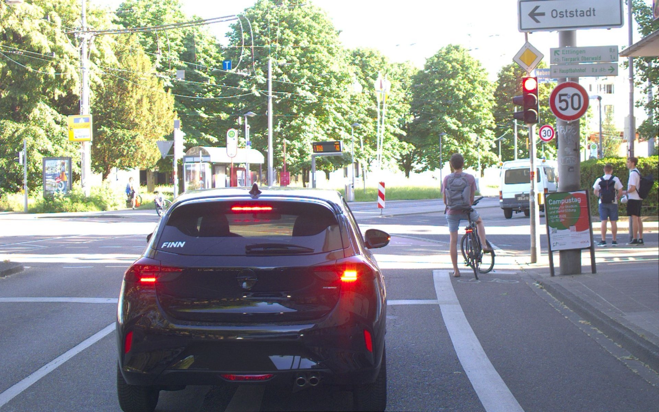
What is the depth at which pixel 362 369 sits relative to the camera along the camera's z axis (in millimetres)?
7057

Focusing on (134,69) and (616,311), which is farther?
(134,69)

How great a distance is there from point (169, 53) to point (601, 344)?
2544 inches

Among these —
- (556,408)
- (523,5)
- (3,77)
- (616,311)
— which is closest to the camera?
(556,408)

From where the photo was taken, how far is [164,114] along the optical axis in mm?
63692

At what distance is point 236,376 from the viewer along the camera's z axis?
22.5 feet

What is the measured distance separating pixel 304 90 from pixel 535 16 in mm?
56091

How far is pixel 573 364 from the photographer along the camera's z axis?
9.66m

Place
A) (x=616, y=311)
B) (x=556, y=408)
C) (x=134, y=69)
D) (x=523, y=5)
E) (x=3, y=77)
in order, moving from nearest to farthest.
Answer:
(x=556, y=408)
(x=616, y=311)
(x=523, y=5)
(x=3, y=77)
(x=134, y=69)

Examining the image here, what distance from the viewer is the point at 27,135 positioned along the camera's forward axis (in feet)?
196

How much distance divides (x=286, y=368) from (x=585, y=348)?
4.47 m

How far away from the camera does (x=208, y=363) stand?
265 inches

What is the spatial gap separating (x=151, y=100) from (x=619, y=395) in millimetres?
59828

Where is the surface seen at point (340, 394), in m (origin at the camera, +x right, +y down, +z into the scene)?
(0.08, 1.17, 7.22)

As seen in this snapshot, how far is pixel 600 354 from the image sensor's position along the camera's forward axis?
1017 cm

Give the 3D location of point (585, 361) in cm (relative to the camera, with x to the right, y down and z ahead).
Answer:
(215, 132, 978)

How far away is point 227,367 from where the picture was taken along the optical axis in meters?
6.90

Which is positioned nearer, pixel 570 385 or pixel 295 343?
pixel 295 343

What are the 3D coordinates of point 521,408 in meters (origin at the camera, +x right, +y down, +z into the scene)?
(1.30, 1.37, 7.87)

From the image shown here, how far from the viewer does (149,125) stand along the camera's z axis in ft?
207

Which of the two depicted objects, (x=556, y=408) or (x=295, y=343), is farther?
(x=556, y=408)

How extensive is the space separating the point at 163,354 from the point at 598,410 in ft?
9.57

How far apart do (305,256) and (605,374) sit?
329cm
